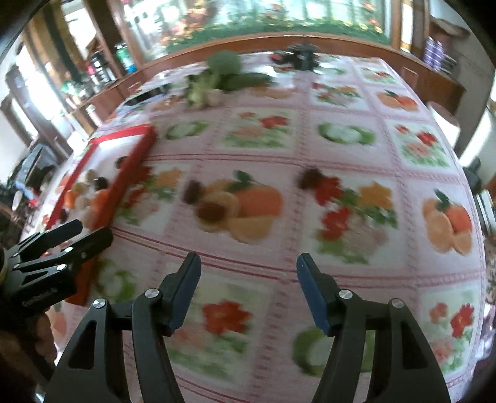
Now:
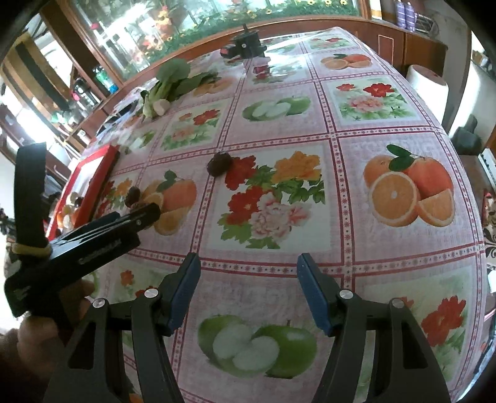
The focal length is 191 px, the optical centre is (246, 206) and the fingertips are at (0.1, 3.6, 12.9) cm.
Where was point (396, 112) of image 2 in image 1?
[439, 161]
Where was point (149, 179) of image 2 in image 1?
[212, 175]
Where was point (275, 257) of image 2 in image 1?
[365, 271]
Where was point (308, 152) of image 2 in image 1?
[383, 184]
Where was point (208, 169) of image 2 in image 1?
[298, 180]
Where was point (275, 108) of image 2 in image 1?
[347, 133]
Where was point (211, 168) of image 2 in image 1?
[302, 180]
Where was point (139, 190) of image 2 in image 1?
[199, 185]
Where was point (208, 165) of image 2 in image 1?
[298, 177]
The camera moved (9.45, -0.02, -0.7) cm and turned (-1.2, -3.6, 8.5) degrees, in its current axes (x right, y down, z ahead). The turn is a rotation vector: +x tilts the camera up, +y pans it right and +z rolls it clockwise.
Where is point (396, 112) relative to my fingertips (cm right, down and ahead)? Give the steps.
Match in image 1: (439, 161)
Lens distortion: too large to triangulate
Depth ~ 13.8 cm
Right of the camera ~ 16.1 cm
Down from the camera ~ -10.2 cm
From the fingertips = (right, down, depth) - fingertips = (16.1, -10.2, 13.8) - (0.1, 3.6, 12.9) = (16.0, -13.8, 0.9) cm
Is that point where the fingertips would close? no
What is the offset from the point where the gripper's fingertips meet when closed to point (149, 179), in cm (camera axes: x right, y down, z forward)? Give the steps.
Match in image 1: (212, 175)
Lens distortion: too large to triangulate
Depth ~ 22.5 cm
Right of the camera ~ -12.6 cm
Down from the camera ~ -3.5 cm
From the fingertips = (right, down, depth) - fingertips = (-12.6, -3.5, 22.5) - (0.1, 3.6, 12.9) = (-12.7, -7.1, 9.6) cm
Is that point where the fingertips would close? no
